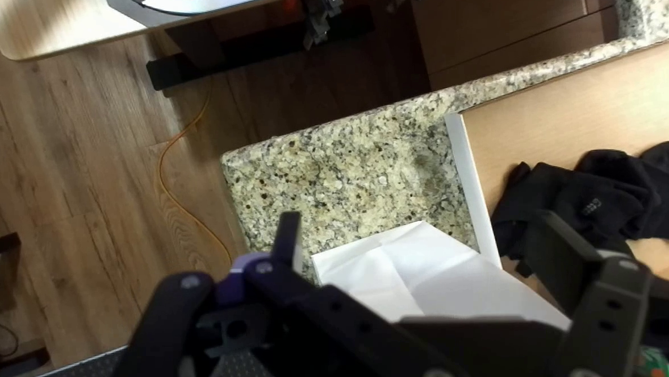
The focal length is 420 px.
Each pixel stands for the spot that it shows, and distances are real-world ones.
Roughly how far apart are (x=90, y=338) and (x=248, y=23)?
108.4cm

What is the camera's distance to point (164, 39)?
124.8 centimetres

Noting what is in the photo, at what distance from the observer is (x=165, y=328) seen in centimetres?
9.1

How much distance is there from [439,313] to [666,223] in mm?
419

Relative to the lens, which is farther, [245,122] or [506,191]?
[245,122]

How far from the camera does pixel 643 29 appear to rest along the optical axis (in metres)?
0.546

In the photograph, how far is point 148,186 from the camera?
1289 millimetres

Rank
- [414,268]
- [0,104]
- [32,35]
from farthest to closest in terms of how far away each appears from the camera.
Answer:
[0,104]
[32,35]
[414,268]

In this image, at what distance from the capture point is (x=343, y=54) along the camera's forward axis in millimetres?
1332

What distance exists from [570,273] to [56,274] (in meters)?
1.475

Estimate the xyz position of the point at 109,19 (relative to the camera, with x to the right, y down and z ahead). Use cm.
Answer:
(-27.3, -20.5, 50.8)

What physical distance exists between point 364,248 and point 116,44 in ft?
3.726

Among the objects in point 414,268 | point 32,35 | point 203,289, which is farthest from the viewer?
point 32,35

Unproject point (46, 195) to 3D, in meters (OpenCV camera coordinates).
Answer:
(-0.852, 0.020, 1.243)

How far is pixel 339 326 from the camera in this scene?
0.281ft

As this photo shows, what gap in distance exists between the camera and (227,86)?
129.4 centimetres

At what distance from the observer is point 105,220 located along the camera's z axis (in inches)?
50.24

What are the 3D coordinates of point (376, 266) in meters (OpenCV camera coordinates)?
(0.041, 0.078, 0.412)

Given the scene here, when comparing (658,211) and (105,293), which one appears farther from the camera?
(105,293)

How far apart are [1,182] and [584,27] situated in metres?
1.488

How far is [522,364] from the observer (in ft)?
0.272

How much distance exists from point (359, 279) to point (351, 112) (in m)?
1.028

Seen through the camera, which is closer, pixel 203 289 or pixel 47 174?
pixel 203 289
